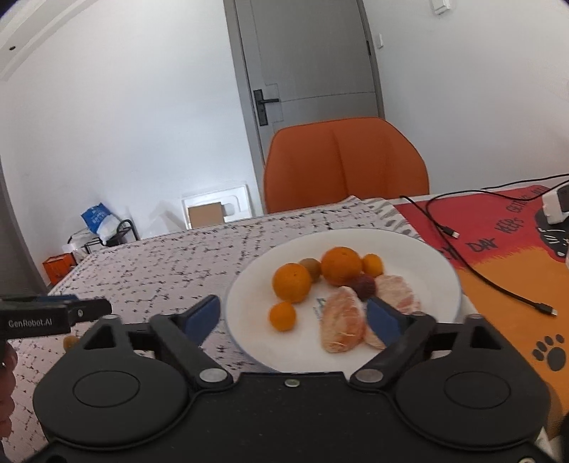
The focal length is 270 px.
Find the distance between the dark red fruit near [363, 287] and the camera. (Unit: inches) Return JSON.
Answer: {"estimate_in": 9.2}
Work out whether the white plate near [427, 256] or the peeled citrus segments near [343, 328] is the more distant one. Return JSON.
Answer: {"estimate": "white plate"}
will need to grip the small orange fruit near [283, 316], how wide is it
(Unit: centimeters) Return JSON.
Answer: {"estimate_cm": 2.4}
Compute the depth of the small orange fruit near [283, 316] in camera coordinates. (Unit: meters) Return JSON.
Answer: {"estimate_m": 0.219}
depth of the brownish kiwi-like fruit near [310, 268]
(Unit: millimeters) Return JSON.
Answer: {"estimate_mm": 274}
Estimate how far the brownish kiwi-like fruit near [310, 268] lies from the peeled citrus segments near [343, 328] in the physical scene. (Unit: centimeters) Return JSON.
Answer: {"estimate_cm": 8.9}
